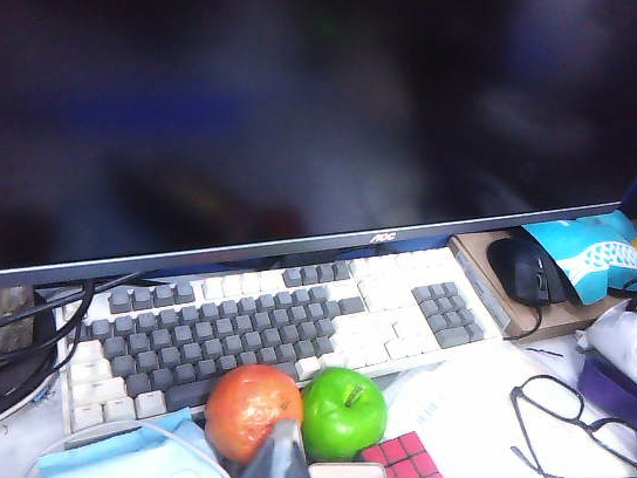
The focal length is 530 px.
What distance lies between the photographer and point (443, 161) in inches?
16.50

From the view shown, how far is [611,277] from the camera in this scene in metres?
0.68

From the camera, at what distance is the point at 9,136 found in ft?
0.93

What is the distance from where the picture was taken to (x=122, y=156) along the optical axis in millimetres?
315

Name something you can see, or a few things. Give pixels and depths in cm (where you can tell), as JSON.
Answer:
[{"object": "glasses", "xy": [556, 400]}, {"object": "mouse", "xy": [528, 271], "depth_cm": 65.8}]

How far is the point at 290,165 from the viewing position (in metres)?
0.37

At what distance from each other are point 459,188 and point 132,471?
1.112 feet

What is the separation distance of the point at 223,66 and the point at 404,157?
0.16 m

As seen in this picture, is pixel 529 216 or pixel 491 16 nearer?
pixel 491 16

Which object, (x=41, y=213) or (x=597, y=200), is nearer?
(x=41, y=213)

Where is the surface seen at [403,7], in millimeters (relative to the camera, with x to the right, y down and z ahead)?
(50, -135, 309)

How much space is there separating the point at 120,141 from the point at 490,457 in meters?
0.43

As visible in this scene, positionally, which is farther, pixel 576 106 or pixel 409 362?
pixel 409 362

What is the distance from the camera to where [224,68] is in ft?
0.98

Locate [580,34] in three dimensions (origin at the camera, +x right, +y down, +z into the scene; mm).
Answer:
(187, -146, 375)

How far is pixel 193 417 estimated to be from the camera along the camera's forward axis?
45.5 cm

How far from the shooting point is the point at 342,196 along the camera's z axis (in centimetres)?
40.5

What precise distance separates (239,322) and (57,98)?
0.951ft
